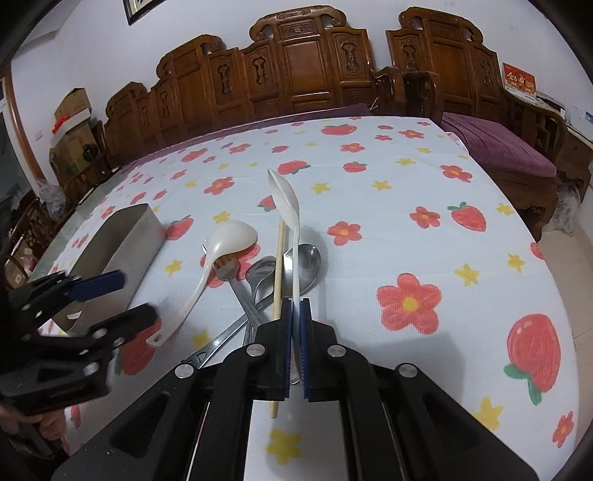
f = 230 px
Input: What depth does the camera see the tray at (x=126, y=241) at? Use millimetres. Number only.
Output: 217
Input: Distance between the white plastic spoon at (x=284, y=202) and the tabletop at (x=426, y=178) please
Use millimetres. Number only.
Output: 227
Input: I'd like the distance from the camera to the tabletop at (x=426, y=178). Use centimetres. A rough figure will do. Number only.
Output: 27
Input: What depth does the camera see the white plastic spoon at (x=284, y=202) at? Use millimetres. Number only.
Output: 167
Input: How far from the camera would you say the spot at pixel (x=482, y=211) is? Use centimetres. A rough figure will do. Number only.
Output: 21
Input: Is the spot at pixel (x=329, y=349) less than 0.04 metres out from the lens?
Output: No.
